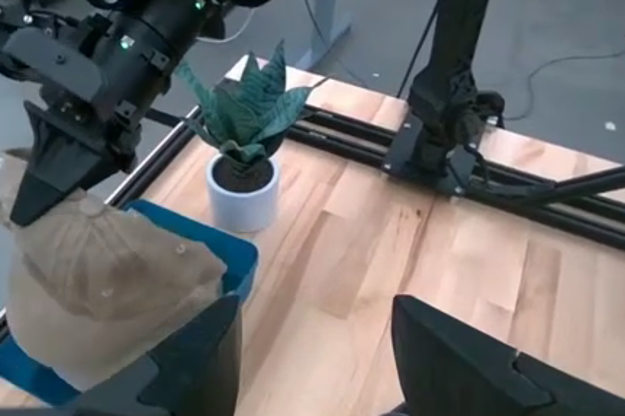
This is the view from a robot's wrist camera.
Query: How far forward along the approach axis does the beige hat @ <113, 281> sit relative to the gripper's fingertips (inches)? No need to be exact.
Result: 8
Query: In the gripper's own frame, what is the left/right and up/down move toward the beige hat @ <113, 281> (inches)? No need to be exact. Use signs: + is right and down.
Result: [-5, 3]
